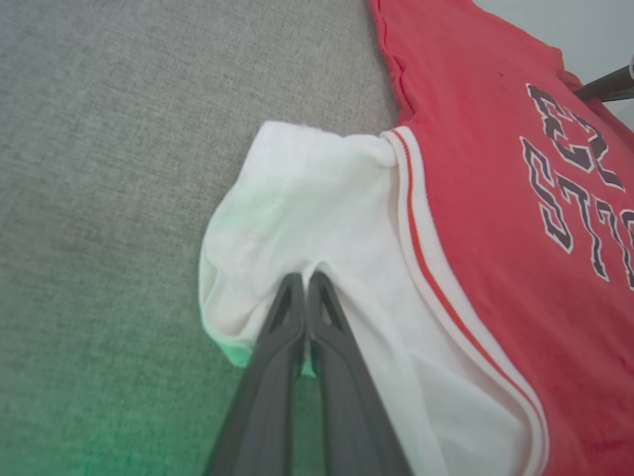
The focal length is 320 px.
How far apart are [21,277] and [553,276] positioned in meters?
0.197

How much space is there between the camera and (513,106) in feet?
0.686

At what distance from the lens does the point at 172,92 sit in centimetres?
11.2

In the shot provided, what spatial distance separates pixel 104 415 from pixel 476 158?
176 millimetres

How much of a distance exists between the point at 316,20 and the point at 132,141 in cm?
11.5

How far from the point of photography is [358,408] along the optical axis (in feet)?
0.195

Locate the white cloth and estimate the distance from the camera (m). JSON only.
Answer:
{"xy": [298, 211], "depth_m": 0.108}

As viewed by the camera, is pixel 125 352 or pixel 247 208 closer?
pixel 125 352

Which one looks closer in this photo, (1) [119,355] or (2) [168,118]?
(1) [119,355]

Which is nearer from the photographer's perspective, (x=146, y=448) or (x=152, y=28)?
(x=146, y=448)

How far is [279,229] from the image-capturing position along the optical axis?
0.347 feet

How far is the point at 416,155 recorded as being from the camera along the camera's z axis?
0.445 feet

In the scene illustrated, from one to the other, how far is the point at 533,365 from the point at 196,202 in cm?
14.0

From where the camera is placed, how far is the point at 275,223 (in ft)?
0.345

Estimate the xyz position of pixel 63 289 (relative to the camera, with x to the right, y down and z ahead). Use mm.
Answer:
(-66, 13, 80)

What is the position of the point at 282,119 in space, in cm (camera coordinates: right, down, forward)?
(-1.3, -4.5, 12.6)

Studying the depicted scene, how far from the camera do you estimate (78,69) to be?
102 millimetres

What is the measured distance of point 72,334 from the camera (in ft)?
0.256
